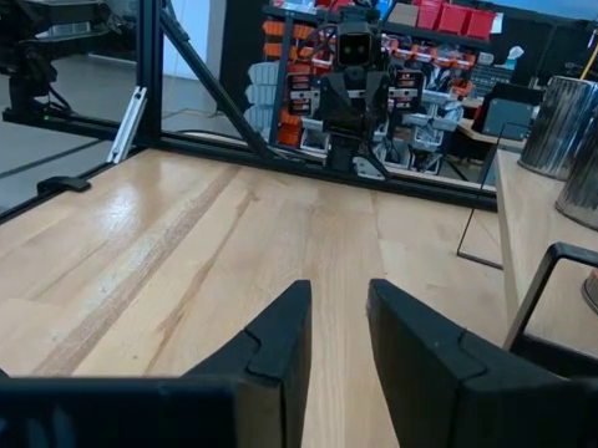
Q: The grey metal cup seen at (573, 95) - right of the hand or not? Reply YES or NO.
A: YES
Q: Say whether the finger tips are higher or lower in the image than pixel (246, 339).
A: higher
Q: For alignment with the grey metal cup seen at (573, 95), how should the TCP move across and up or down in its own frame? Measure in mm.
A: 238 millimeters to the right, 39 millimeters up
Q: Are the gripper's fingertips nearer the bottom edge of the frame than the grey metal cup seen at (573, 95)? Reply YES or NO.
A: YES
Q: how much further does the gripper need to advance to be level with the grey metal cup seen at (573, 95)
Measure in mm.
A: about 284 millimeters
